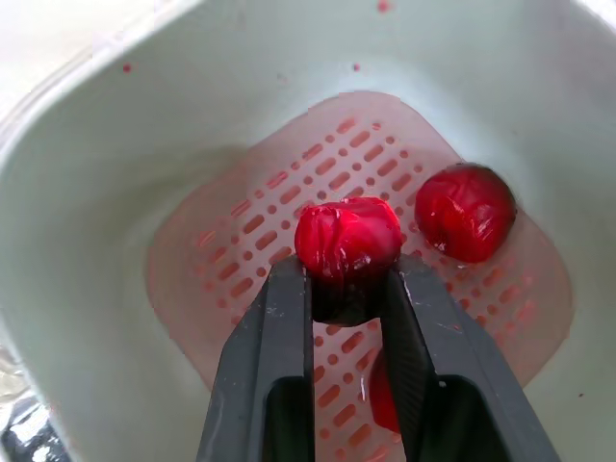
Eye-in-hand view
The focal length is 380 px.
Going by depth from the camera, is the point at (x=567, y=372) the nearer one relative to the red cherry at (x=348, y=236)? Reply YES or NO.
NO
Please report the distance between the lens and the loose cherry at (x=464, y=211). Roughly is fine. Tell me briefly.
The range from the camera to the loose cherry at (x=464, y=211) is 12 cm.
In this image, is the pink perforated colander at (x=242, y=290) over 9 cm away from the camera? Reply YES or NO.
YES
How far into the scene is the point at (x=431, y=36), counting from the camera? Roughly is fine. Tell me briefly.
From the lens, the point at (x=431, y=36) is about 11 cm away.
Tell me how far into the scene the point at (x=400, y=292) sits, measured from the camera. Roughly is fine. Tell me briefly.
From the viewpoint of this photo, the point at (x=400, y=292) is 7 cm away.
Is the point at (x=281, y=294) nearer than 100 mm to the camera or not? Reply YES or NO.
YES
